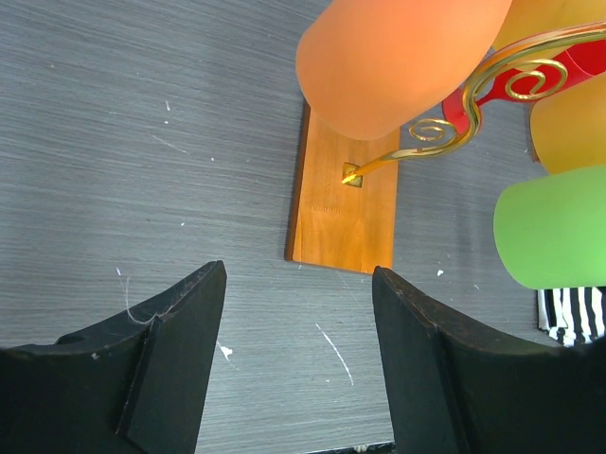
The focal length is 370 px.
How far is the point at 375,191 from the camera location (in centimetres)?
42.3

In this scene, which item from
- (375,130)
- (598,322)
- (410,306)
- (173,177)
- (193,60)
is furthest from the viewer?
(598,322)

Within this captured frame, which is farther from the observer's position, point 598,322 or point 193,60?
point 598,322

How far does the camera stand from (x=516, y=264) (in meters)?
0.26

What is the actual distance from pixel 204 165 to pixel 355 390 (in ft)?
0.94

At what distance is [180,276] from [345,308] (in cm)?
17.8

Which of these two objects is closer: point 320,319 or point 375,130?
point 375,130

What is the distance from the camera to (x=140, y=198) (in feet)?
1.12

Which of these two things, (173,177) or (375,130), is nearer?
(375,130)

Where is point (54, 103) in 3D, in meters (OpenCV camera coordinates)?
(-0.220, -0.111, 0.324)

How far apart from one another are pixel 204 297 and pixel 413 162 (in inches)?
16.28

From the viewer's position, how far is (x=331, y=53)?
0.641 feet

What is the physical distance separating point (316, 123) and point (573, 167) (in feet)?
0.79

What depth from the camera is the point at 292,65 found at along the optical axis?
42.8 cm

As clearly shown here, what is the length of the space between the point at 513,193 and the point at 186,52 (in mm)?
334

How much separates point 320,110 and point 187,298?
0.526ft

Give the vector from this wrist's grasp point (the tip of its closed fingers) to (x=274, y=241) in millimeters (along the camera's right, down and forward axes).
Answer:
(-28, -4, 237)

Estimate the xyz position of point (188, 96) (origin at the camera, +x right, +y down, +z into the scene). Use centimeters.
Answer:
(-11.6, -13.5, 37.4)

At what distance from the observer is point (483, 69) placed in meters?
0.23

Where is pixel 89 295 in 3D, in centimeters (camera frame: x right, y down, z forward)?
(-18.2, 5.7, 31.3)

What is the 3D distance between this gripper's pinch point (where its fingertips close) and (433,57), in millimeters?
111

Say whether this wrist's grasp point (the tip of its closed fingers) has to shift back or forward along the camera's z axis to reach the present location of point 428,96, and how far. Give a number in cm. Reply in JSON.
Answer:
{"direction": "forward", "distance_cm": 3.6}

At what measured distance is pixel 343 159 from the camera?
1.350 feet

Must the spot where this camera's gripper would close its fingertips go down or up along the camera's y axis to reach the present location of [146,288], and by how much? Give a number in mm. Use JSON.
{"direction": "down", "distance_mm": 37}

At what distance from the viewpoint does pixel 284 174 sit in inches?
15.87

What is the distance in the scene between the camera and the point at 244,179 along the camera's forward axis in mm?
384

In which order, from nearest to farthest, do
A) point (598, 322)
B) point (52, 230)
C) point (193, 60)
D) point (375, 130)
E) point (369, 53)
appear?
point (369, 53) → point (375, 130) → point (52, 230) → point (193, 60) → point (598, 322)
